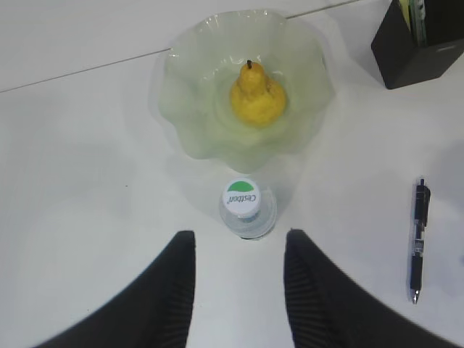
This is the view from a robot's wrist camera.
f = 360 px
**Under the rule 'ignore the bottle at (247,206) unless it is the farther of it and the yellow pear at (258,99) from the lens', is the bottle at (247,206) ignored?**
Yes.

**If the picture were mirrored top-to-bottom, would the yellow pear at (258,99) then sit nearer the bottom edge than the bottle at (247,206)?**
Yes.

